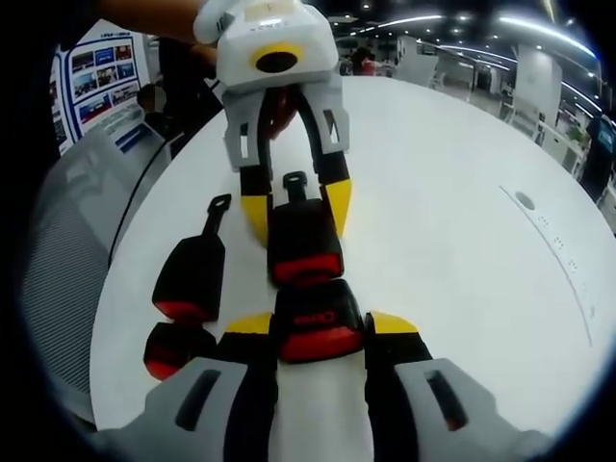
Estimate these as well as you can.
Along the viewing direction, how far away is the spot at pixel (348, 366)? Use a full sentence.
Answer:
From where the picture was taken, the spot at pixel (348, 366) is about 10.4 cm away.
the depth at the spot at pixel (415, 264)? Use a full sentence.
Answer:
The spot at pixel (415, 264) lies at roughly 14.8 cm from the camera.
Check whether the spot at pixel (461, 241) lies at a greater depth than the spot at pixel (282, 201). True or false?
Answer:
False
Find the depth of the spot at pixel (429, 309). Use a full sentence.
Answer:
Seen from the camera, the spot at pixel (429, 309) lies at a depth of 12.0 cm.
What's the straight distance from the spot at pixel (282, 201) over to the spot at pixel (461, 241)? Use a full sentence.
Answer:
From the spot at pixel (282, 201) to the spot at pixel (461, 241) it is 19.0 cm.
